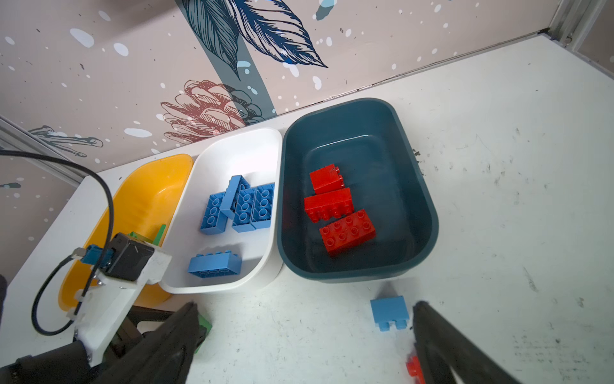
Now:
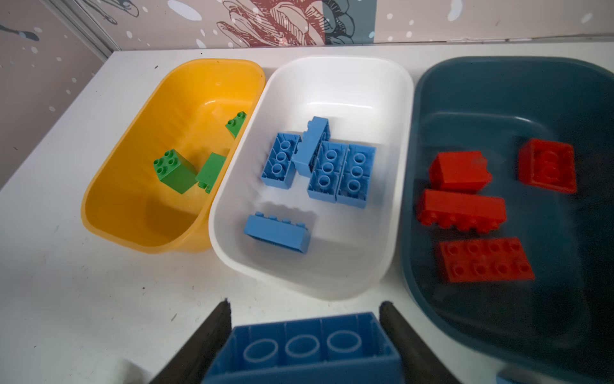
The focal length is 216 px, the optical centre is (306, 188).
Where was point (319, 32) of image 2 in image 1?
[238, 119]
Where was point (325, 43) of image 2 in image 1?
[245, 125]
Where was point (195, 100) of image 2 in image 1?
[150, 192]
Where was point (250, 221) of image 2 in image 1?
[192, 261]
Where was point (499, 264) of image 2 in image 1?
[354, 229]
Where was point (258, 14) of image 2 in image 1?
[192, 120]
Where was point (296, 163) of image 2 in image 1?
[223, 211]
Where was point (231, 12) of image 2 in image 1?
[173, 124]
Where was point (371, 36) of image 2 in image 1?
[274, 111]
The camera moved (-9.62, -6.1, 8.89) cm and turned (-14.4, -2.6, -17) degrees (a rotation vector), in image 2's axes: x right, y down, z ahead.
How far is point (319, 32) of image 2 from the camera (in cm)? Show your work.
Match in image 1: (238, 119)
Lens distortion: small, but non-square pixels can throw off triangulation
Depth by eye ~ 39.3 cm
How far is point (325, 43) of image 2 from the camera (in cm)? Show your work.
Match in image 1: (245, 125)
Lens distortion: small, but non-square pixels can throw off triangulation
Depth by eye ~ 40.5 cm
